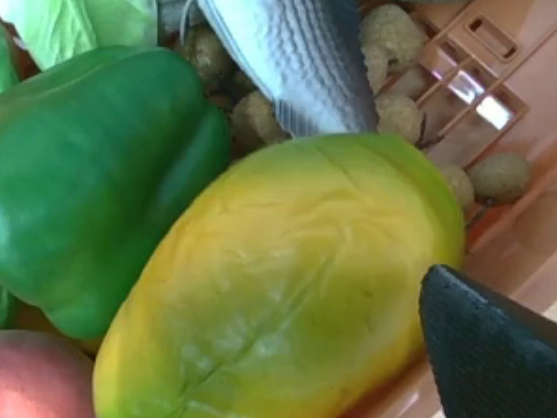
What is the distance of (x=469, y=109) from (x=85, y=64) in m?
0.172

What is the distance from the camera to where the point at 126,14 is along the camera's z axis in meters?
0.241

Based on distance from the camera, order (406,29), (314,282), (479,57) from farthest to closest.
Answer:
(479,57), (406,29), (314,282)

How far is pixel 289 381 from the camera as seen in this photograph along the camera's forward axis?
0.526 feet

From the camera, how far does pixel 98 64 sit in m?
0.212

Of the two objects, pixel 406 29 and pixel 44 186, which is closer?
pixel 44 186

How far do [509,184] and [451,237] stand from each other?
0.111m

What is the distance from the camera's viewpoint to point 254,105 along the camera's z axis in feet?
0.823

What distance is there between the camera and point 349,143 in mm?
172

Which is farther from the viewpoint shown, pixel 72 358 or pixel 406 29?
pixel 406 29

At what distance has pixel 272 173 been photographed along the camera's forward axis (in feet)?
0.548

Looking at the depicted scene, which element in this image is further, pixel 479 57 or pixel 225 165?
pixel 479 57

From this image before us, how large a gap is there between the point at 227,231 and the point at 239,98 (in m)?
0.109

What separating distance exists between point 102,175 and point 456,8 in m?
0.197

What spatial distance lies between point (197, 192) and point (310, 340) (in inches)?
2.95

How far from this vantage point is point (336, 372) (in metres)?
0.159

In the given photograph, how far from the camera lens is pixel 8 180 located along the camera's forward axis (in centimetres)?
18.5

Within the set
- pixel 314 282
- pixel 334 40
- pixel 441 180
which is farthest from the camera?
pixel 334 40

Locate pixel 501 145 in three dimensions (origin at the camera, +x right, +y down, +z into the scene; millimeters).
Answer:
(92, -27, 312)

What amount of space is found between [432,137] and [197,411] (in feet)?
0.588

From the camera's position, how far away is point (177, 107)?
0.210 metres

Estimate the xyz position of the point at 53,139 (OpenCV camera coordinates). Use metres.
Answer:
(-0.060, -0.019, 0.189)

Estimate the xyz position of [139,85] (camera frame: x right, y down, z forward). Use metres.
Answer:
(-0.040, -0.035, 0.205)
